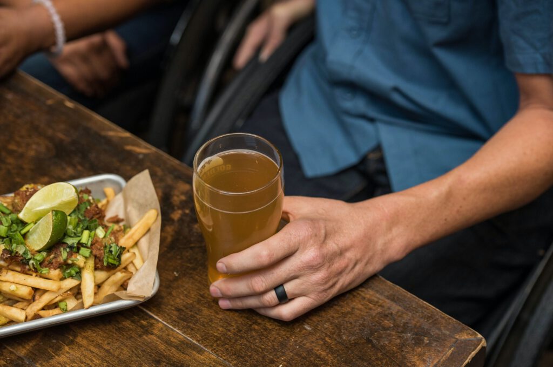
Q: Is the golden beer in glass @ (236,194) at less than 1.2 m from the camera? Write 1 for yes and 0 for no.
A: 1
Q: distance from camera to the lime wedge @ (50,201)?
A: 0.840 m.
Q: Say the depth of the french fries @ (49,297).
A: 0.809 m.
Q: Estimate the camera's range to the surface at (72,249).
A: 0.826 m.
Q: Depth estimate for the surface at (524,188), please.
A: 0.961 m.
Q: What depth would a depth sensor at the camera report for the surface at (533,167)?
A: 0.947 m.
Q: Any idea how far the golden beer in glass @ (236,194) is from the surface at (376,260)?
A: 0.189 m.
